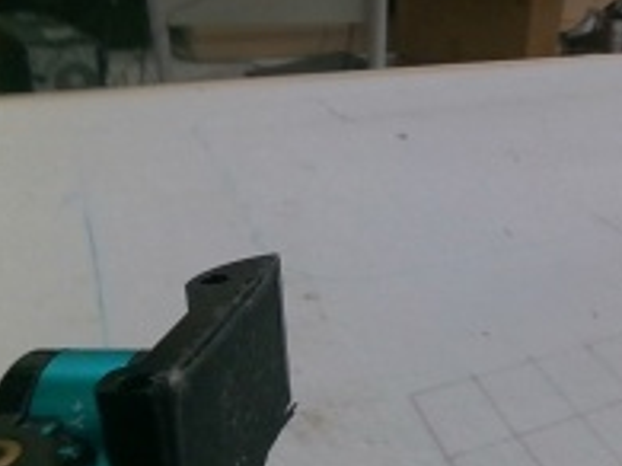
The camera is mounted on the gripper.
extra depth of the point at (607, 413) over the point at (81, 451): 4 inches
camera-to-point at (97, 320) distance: 9 inches
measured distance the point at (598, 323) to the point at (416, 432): 3 inches
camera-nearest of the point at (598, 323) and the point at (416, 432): the point at (416, 432)
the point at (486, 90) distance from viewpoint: 16 inches
